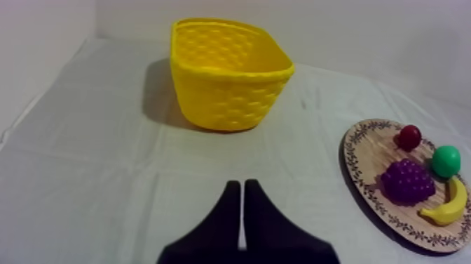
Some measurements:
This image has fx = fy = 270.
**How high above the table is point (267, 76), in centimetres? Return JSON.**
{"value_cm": 11.2}

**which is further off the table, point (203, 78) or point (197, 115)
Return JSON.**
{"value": "point (203, 78)"}

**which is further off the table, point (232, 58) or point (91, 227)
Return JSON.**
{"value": "point (232, 58)"}

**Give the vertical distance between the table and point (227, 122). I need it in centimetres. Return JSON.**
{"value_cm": 2.3}

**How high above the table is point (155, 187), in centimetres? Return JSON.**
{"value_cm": 0.0}

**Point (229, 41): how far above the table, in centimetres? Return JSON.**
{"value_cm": 7.0}

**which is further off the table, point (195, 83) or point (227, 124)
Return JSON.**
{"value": "point (195, 83)"}

